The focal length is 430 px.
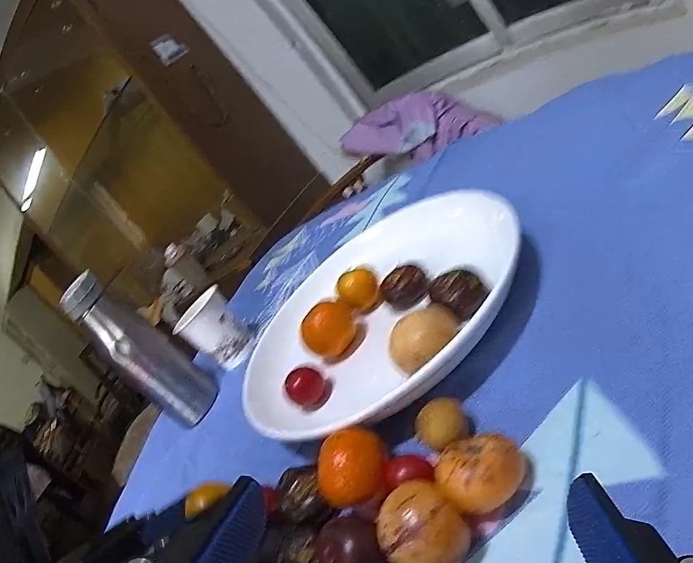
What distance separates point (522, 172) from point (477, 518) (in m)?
0.34

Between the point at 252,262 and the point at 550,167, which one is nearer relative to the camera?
the point at 550,167

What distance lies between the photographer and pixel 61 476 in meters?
2.61

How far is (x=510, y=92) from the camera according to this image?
3.918ft

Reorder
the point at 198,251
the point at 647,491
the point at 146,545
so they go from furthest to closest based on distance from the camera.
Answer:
the point at 198,251, the point at 146,545, the point at 647,491

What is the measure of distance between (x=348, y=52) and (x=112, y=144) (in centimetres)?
96.1

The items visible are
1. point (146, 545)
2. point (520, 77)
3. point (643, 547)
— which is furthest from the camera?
point (520, 77)

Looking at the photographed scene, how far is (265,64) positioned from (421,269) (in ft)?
4.51

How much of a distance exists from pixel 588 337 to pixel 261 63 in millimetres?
1519

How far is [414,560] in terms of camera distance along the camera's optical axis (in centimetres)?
14.4

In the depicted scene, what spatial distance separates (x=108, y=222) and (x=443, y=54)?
1.55 metres

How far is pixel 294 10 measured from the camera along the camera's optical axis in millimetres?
1345

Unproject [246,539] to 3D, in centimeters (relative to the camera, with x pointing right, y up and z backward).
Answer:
(-2.8, -6.3, -9.2)

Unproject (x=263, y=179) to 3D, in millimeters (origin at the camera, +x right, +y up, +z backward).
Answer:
(-278, 337, -1375)

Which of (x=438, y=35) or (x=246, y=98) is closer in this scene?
(x=438, y=35)

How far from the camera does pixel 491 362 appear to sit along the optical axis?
0.789ft

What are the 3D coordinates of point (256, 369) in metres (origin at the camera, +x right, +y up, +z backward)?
(-0.081, -0.076, -0.374)

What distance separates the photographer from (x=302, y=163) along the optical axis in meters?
1.55

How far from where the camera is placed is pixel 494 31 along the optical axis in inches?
46.15

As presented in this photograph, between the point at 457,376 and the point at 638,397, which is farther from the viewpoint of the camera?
the point at 457,376

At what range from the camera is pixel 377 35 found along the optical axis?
4.501 ft

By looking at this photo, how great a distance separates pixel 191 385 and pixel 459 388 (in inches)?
13.29

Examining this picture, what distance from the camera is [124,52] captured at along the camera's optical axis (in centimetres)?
105.2
